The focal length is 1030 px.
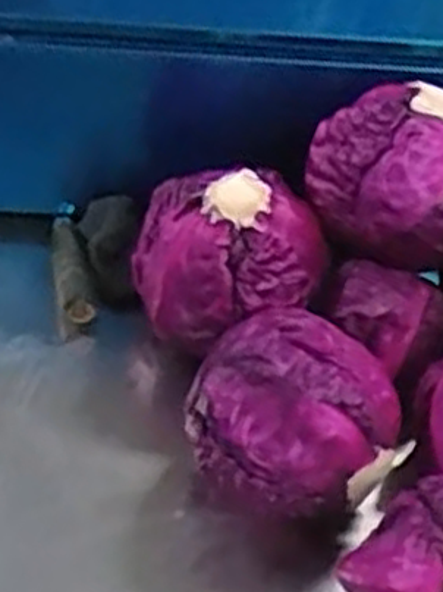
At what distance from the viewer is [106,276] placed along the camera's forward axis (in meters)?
0.727

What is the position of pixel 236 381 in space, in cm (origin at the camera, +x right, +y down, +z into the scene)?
(0.9, 4.7, 56.2)

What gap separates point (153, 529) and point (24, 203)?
10.80 inches

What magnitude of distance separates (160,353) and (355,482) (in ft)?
0.662

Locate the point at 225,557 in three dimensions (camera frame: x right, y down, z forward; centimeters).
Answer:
(0.2, 15.4, 60.2)

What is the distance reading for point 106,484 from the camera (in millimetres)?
625

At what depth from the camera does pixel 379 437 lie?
561 mm

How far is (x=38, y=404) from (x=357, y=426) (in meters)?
0.221

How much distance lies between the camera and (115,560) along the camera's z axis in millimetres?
587

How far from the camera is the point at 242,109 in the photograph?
71.3 cm

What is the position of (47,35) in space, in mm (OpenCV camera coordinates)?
(-112, -167, 676)

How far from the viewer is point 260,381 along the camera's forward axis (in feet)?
1.820

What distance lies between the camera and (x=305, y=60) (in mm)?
680

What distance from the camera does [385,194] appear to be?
24.65 inches

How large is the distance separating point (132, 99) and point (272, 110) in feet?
0.314

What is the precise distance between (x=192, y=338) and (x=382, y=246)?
13.2 centimetres

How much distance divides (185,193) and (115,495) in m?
0.192

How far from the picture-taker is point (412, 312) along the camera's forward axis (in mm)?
630
